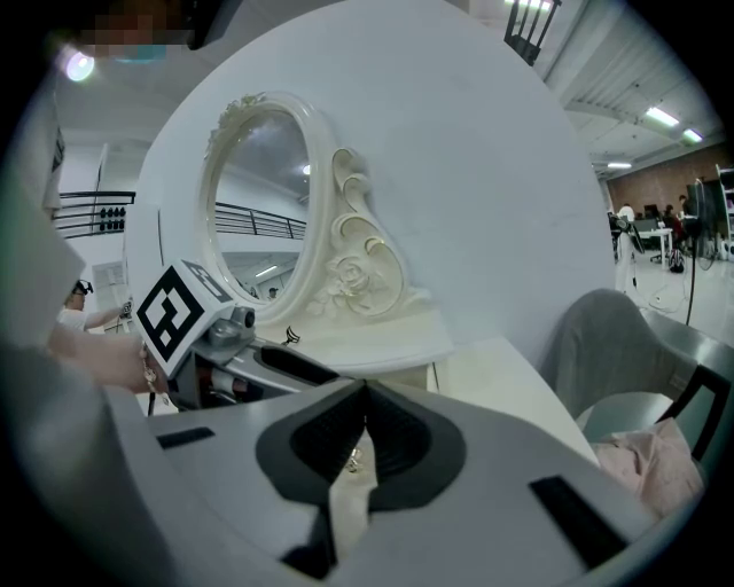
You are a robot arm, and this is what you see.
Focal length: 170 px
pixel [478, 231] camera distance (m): 0.261
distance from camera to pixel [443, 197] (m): 0.265
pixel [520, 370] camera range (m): 0.187
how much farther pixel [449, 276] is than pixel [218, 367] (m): 0.191
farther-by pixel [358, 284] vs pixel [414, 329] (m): 0.047
